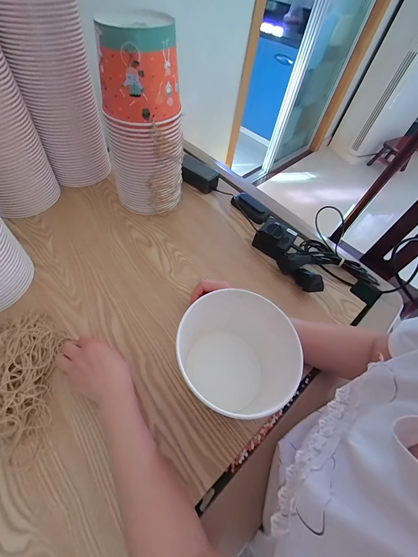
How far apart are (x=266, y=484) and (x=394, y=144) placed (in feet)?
8.856

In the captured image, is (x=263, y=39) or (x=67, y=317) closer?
(x=67, y=317)

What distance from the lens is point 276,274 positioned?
0.580 m

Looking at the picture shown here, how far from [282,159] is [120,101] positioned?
6.818 ft

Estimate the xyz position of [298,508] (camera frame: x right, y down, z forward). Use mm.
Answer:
(80, 210, 265)

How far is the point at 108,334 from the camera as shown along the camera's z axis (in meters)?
0.462

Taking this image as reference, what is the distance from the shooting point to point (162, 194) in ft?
1.910

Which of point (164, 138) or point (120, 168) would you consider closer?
point (164, 138)

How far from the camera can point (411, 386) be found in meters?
0.289

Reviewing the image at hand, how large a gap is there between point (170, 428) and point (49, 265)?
0.394 meters

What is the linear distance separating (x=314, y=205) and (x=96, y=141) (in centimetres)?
183.8

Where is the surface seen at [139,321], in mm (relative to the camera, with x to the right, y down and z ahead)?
(-133, 78, 484)

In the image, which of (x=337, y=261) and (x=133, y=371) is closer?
(x=133, y=371)

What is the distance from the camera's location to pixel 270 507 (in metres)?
0.393

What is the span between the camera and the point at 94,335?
0.456 m

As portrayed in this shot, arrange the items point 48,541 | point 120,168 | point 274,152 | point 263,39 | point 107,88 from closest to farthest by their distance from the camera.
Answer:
point 48,541, point 107,88, point 120,168, point 263,39, point 274,152

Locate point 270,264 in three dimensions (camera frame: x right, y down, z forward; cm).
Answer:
(13.7, -3.8, 59.4)

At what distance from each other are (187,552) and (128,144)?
60.2cm

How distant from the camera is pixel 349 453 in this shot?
272mm

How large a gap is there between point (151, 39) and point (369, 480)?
58.6 centimetres

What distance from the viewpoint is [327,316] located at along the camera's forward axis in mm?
542

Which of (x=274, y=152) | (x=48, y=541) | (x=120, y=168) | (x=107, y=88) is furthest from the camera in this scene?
(x=274, y=152)

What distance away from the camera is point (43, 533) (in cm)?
32.9
